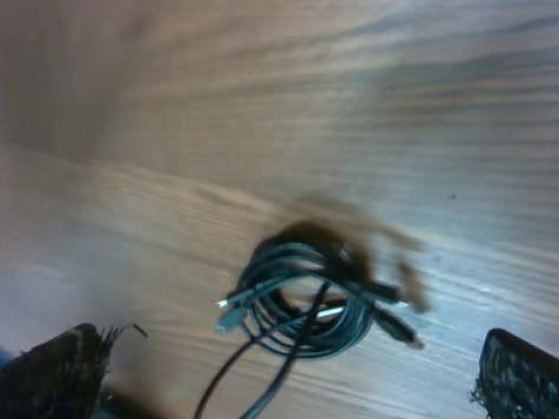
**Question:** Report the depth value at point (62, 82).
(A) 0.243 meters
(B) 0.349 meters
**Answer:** B

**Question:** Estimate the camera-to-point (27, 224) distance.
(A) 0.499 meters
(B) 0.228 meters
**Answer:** A

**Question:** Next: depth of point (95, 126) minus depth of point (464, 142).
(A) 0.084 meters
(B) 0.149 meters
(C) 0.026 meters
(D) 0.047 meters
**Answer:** B

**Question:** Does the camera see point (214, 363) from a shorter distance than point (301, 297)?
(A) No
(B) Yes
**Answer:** A

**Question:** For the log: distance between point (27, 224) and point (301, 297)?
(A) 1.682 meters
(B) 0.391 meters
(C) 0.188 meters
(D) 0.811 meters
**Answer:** B

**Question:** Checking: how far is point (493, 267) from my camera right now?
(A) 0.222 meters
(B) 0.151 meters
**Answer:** A

